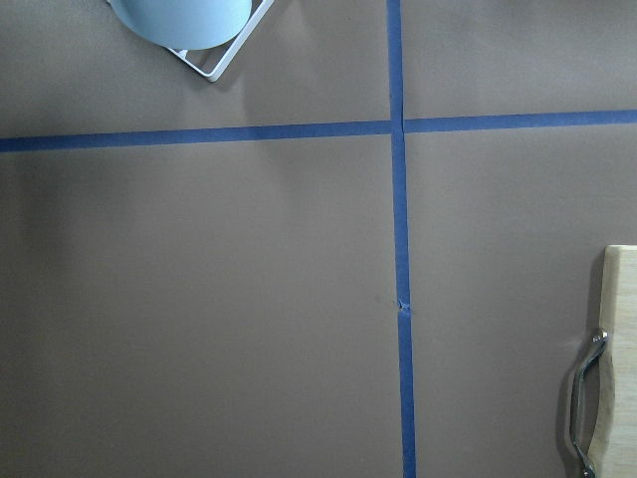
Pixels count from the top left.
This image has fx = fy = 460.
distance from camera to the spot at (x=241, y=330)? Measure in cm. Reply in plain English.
It's 34.8 cm away.

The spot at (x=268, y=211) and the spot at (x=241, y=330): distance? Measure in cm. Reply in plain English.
Roughly 9.1 cm.

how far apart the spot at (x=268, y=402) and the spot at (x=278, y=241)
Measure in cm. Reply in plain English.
I'd say 12.3 cm.

